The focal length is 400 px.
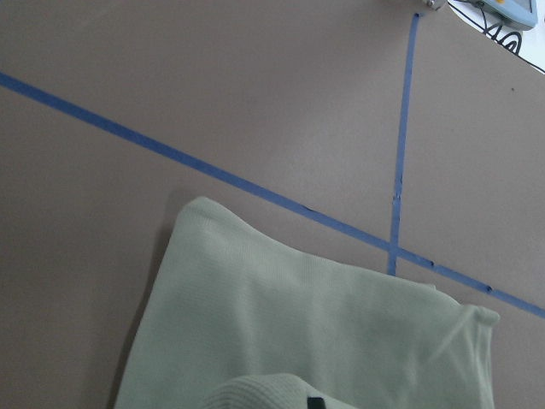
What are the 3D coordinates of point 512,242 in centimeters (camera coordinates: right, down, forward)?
(28.4, 4.5, 47.0)

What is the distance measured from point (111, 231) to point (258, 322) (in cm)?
13.0

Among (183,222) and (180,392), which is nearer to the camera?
(180,392)

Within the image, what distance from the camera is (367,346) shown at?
1.121 feet

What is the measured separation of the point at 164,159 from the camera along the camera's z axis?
0.33 m

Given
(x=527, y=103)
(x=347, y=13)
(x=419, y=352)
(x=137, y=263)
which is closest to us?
(x=137, y=263)

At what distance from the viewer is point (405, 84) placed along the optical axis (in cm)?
48.9

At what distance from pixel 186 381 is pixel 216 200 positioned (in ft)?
0.46

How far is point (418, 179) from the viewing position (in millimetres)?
442

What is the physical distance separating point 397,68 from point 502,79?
0.680ft

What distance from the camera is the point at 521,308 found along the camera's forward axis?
0.44 m

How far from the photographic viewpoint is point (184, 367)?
0.908 ft

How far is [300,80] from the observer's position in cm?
42.0

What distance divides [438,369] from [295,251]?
176 millimetres

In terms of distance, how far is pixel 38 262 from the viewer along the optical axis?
0.877 feet

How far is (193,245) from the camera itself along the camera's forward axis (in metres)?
0.31

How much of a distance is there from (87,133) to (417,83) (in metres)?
0.39

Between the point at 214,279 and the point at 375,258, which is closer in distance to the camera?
the point at 214,279

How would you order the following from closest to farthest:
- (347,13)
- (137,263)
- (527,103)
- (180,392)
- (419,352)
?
(180,392)
(137,263)
(419,352)
(347,13)
(527,103)

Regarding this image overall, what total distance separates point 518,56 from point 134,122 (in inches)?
23.96

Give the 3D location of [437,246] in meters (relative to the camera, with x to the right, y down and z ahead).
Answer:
(0.174, 0.045, 0.419)

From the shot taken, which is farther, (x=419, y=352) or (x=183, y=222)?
(x=419, y=352)

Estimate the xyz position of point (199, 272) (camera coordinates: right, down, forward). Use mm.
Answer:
(-56, 52, 303)
